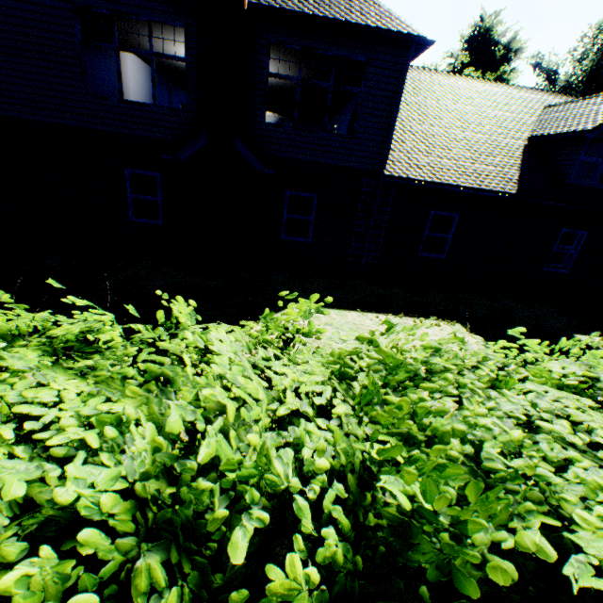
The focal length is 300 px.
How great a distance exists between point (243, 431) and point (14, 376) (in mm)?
2730

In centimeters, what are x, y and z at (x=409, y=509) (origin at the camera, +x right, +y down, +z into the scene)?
(43, 84, 121)

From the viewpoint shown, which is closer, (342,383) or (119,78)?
(342,383)

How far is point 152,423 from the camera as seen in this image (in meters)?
1.52

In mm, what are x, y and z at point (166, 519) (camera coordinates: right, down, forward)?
(-494, 797, 1102)

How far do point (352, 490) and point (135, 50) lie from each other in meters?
11.3

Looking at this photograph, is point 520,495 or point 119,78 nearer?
point 520,495

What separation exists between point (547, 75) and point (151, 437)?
220 feet

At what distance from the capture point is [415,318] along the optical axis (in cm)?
841

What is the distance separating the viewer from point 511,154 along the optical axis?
10961 mm

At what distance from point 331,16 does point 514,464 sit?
1058 cm

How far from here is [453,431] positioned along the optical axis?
59.7 inches

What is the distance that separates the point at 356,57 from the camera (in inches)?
335

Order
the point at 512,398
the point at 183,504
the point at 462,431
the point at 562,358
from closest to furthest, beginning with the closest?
the point at 183,504 < the point at 462,431 < the point at 512,398 < the point at 562,358

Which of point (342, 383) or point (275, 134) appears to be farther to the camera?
point (275, 134)

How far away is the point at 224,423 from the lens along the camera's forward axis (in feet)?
5.21

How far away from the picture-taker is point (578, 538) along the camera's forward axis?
1.13 m

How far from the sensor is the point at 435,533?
1.13 metres

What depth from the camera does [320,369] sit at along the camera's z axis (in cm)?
209

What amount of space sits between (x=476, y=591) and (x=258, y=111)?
10452 mm

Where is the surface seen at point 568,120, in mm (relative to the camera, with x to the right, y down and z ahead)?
(9358, -6354, 10562)

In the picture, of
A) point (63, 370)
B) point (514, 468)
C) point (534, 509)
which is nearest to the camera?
point (534, 509)

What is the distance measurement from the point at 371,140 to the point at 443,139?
10.9 ft
